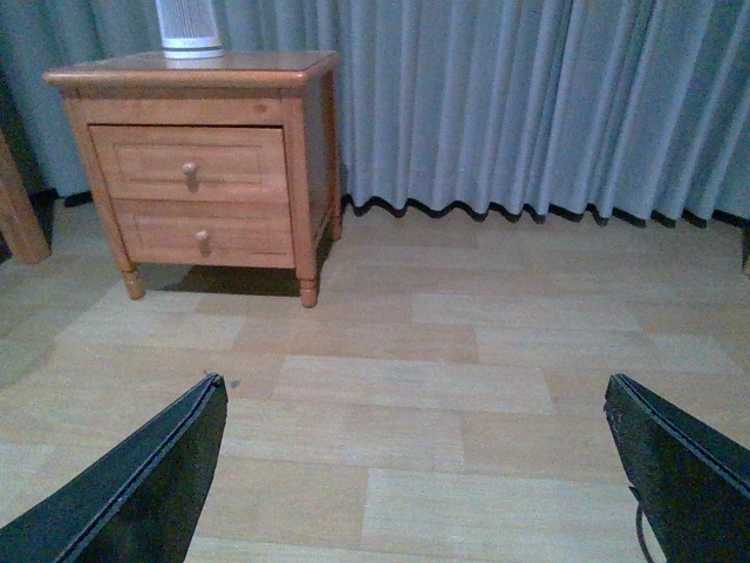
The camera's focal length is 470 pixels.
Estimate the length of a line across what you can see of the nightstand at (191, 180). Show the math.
Actual size ≈ 56.6 cm
Edge pixels: (89, 181), (337, 179)
Apparent size = √((337 − 89)² + (181 − 179)²) = 248 px
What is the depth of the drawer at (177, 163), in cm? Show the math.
Actual size ≈ 36.3 cm
Edge pixels: (100, 162), (285, 166)
Apparent size = √((285 − 100)² + (166 − 162)²) = 185 px
Depth = focal length × actual size / apparent size = 470 × 36.3 / 185 = 92.2 cm
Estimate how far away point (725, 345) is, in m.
0.971
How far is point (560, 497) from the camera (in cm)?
66.1
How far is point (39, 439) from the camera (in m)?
0.753
